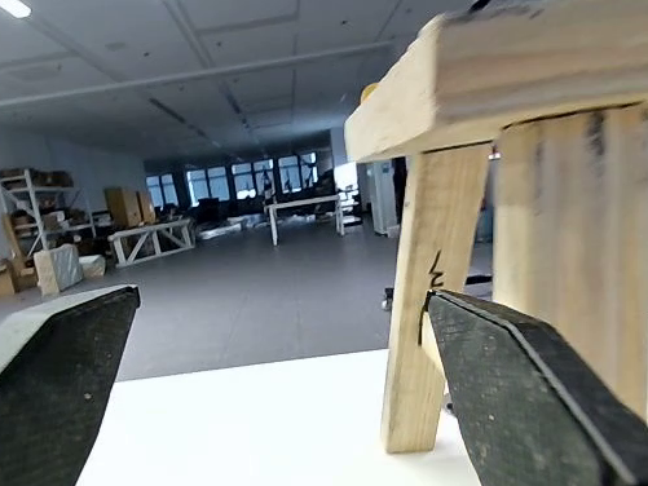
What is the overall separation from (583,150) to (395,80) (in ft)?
0.190

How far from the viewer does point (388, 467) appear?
0.898 ft

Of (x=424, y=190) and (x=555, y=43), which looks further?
(x=424, y=190)

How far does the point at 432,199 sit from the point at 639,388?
12.1 centimetres

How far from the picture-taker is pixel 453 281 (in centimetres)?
23.5

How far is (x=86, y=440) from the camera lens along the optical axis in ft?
0.218

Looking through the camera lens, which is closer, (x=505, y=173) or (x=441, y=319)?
(x=441, y=319)

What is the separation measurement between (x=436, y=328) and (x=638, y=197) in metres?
0.074

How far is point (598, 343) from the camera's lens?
120mm

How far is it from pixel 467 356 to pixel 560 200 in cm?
6.4

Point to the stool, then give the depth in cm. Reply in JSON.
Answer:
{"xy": [550, 173], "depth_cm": 11.8}

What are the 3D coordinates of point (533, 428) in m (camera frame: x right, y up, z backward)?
(0.031, -0.028, -0.059)

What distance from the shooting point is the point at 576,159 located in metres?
0.118

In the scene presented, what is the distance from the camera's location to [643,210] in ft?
0.391

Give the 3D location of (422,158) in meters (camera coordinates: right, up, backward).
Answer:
(0.050, 0.043, -0.209)

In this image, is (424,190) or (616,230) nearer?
(616,230)

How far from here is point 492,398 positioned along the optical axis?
0.071m

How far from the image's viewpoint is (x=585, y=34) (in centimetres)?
10.1
